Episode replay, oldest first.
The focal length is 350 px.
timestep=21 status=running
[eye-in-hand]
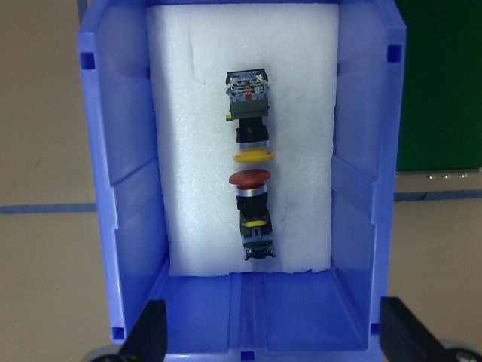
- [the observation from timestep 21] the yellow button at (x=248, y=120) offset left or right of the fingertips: 0.9 centimeters to the left
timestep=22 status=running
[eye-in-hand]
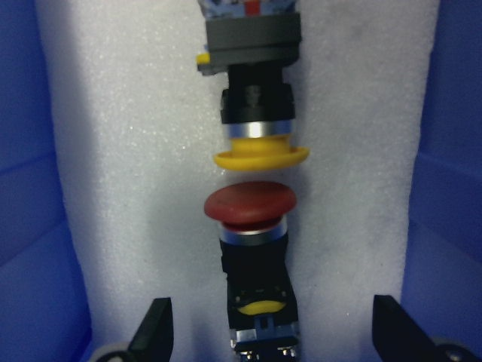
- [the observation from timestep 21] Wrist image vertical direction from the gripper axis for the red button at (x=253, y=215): up
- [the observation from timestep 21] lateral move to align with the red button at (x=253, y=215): 0.4 centimeters to the left
